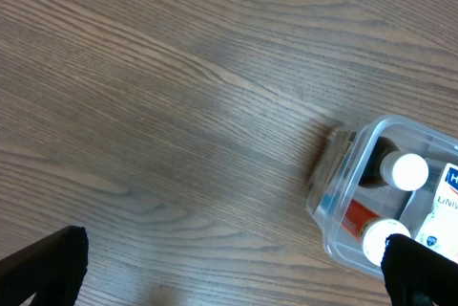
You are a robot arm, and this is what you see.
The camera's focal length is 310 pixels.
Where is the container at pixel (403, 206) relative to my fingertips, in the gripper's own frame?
201 millimetres right, 164 millimetres down, 221 millimetres forward.

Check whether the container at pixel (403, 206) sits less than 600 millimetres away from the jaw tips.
Yes.

